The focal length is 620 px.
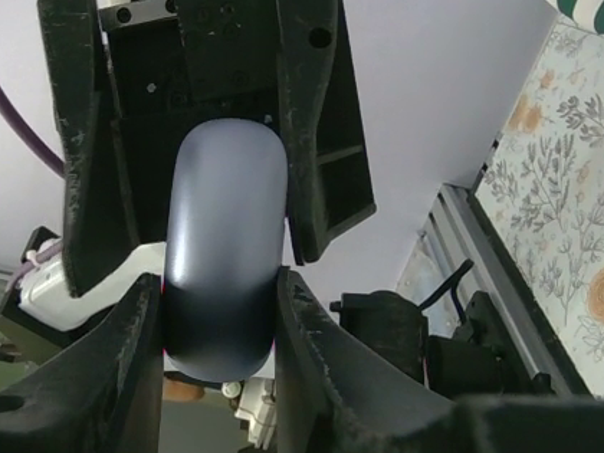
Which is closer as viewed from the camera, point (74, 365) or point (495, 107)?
point (74, 365)

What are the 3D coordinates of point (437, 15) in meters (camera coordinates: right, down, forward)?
(0.148, -0.235, 0.706)

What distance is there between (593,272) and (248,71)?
0.352 m

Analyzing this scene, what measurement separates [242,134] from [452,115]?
0.665 metres

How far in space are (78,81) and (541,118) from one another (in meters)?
0.502

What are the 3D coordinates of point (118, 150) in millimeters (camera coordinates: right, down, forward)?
(-66, -27, 214)

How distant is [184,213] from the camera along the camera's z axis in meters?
0.134

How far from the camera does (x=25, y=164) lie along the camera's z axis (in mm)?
782

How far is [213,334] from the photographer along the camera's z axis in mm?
134

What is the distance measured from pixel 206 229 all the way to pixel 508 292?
0.497 metres

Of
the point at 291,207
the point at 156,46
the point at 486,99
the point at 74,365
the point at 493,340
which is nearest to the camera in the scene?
the point at 74,365

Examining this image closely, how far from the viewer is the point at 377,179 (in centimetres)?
80.7

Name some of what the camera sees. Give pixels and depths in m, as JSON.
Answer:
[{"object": "lavender pod", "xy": [223, 227], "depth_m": 0.132}]

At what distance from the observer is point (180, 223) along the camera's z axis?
0.134 m

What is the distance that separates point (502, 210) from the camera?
637 millimetres

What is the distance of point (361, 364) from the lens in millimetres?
89

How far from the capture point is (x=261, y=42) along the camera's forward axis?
0.221 meters

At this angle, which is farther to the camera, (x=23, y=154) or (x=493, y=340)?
(x=23, y=154)
